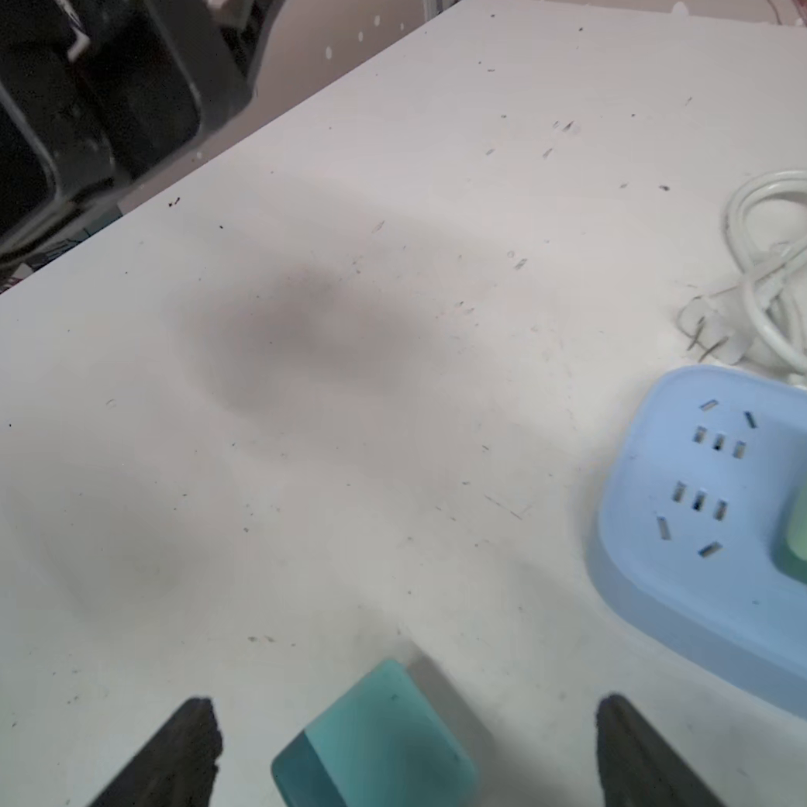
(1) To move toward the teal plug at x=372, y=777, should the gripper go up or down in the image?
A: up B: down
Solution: B
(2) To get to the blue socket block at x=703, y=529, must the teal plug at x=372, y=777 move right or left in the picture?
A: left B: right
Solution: B
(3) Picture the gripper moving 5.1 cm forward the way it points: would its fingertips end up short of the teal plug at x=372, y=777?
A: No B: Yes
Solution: A
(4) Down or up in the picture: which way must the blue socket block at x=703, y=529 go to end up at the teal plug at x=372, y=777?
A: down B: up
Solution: A
